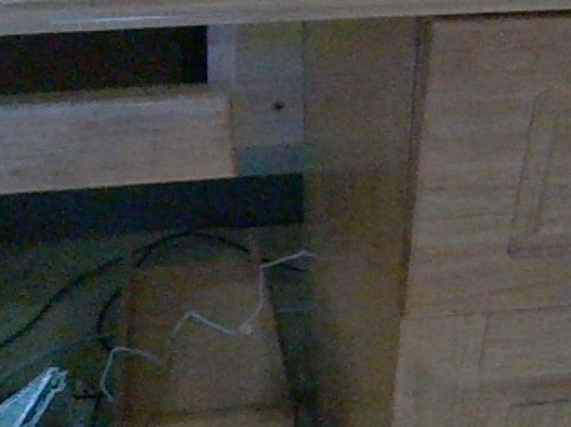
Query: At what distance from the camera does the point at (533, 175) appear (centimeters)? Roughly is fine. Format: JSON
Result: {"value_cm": 42}
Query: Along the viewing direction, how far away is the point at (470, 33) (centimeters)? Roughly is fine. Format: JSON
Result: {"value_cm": 37}
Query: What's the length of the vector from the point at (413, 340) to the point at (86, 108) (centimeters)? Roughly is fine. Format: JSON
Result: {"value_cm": 26}
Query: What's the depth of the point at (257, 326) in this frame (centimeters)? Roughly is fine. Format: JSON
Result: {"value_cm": 117}
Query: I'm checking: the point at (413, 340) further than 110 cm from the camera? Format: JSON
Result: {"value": false}
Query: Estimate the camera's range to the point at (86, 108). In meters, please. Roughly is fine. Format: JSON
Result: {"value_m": 0.35}
